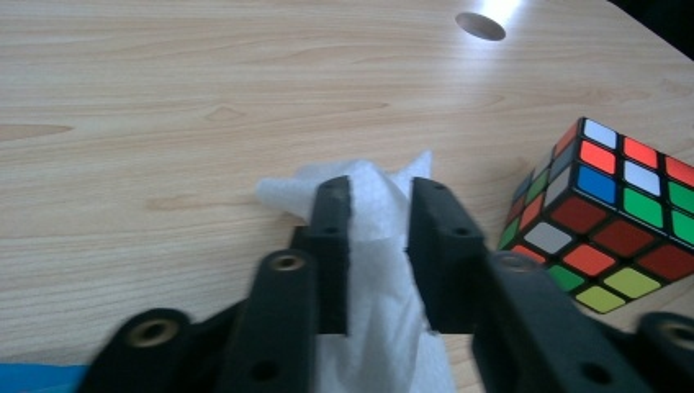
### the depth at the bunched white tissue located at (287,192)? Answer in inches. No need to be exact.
About 6 inches

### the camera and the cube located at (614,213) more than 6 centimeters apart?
Yep

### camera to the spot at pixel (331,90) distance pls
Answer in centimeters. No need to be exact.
About 23 centimeters

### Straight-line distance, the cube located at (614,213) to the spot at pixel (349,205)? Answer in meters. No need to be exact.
About 0.10 meters

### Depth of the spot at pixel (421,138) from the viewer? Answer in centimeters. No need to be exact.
About 22 centimeters

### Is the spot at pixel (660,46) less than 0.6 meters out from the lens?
Yep

